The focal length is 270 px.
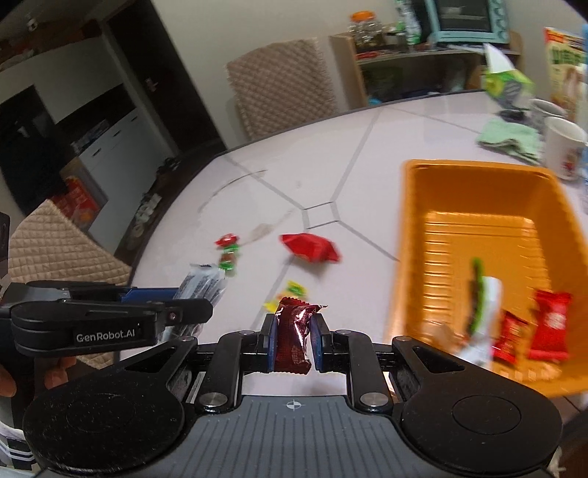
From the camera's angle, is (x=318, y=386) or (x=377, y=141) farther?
(x=377, y=141)

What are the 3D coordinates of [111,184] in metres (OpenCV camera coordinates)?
(-1.605, -0.619, 1.994)

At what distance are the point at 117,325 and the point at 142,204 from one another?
2.647 meters

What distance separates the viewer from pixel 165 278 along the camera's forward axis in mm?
428

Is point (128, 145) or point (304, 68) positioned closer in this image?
point (304, 68)

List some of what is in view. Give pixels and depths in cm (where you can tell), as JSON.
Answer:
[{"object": "dark red foil snack", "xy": [294, 338]}, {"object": "red packet", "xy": [309, 248], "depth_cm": 32.6}, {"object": "orange basket", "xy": [415, 221], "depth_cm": 26.4}, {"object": "green cloth", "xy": [511, 138], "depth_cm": 33.2}, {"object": "yellow-green candy", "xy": [294, 291]}]

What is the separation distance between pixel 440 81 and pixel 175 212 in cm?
146.3

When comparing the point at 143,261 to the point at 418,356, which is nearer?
the point at 418,356

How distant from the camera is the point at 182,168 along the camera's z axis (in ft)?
9.033

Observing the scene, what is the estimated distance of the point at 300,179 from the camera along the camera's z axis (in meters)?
0.485

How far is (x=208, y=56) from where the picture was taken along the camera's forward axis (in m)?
1.101

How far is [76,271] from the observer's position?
2.468ft

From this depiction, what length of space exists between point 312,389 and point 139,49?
342.1 cm

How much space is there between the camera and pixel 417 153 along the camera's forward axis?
431 millimetres

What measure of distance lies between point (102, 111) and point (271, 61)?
2135mm

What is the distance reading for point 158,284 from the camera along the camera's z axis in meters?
0.427

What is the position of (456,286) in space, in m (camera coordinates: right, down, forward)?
(0.174, 0.035, 0.256)

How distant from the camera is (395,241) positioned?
32.7cm
